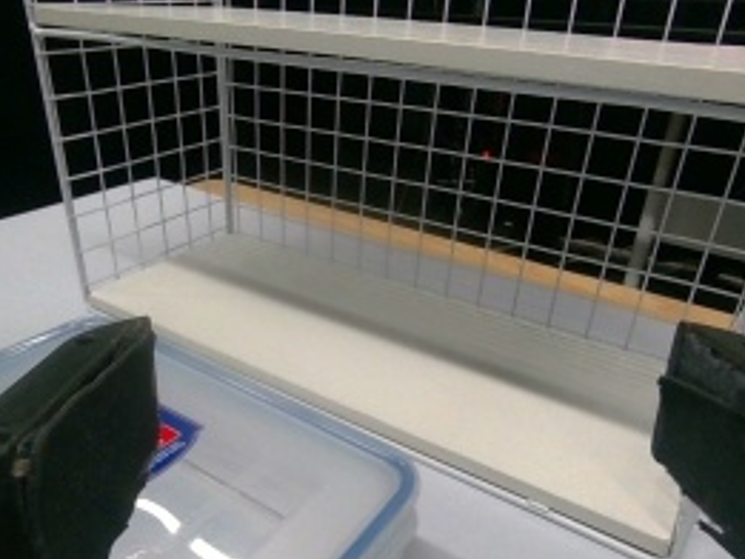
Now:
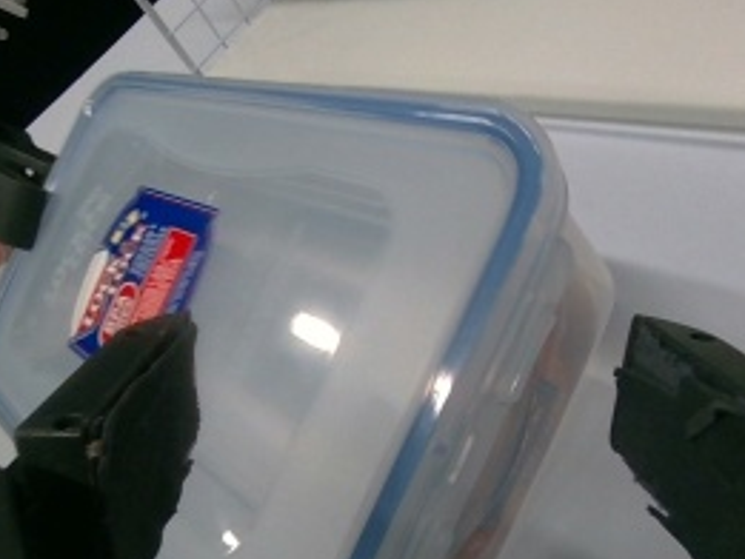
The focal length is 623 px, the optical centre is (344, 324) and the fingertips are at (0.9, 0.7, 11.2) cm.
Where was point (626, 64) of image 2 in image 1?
[436, 417]
